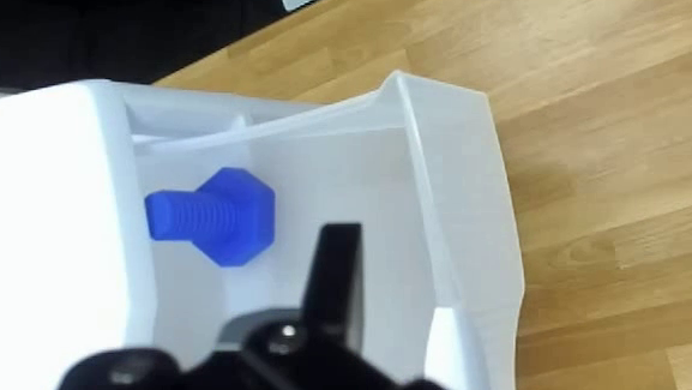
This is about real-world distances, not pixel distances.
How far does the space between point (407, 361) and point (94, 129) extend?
17.7 centimetres

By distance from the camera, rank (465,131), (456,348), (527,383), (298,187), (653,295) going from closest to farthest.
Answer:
(456,348)
(465,131)
(298,187)
(653,295)
(527,383)

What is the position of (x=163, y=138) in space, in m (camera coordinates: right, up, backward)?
(-0.085, 0.027, -0.429)

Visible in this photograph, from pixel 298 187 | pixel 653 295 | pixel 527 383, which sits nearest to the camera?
pixel 298 187

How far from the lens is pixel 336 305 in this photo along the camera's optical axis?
13.0 cm

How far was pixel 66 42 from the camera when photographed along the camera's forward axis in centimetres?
220.8

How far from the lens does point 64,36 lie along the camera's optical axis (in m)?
2.21

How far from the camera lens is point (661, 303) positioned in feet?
1.81

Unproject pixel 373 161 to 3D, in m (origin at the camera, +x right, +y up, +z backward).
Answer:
(0.014, 0.016, -0.414)

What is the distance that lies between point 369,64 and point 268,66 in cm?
11.0

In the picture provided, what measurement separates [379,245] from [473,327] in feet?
0.36

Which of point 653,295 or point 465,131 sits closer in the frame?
point 465,131

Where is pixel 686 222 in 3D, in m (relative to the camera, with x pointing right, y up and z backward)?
(0.216, -0.018, -0.541)

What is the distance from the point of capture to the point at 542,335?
0.61m

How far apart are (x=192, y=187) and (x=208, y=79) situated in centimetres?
38.0

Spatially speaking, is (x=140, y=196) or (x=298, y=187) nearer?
(x=140, y=196)

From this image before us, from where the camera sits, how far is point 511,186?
618 mm

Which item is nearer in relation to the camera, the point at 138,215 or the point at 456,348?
the point at 456,348

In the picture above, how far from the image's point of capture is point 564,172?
1.944ft

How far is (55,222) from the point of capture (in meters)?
0.43

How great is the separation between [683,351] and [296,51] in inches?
15.37

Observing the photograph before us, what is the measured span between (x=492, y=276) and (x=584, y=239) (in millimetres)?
265

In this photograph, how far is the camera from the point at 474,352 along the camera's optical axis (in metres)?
0.31
